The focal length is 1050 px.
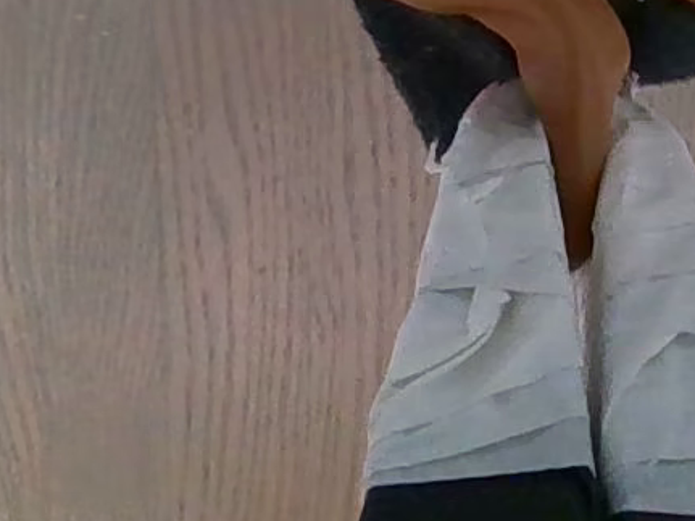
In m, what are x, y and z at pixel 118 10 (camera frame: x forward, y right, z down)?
(0.339, -0.073, -0.081)

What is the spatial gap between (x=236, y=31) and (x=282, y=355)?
0.12 m

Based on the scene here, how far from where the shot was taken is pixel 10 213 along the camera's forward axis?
1.188 ft

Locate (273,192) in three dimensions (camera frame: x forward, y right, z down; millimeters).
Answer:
(369, -25, -24)

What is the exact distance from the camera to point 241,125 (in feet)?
1.17

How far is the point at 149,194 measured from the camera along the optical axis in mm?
364

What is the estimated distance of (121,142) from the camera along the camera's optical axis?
1.169 feet

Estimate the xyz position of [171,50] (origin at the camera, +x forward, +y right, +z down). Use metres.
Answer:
(0.345, -0.057, -0.069)

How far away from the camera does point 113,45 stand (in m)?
0.34

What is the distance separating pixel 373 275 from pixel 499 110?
256mm

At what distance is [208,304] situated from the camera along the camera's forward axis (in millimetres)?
383

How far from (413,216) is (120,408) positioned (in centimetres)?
12.7

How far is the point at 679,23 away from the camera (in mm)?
167

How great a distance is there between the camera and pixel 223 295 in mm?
382

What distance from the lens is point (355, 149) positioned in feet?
1.20

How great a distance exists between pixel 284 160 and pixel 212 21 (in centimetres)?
5.3

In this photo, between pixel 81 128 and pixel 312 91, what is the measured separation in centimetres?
7.7
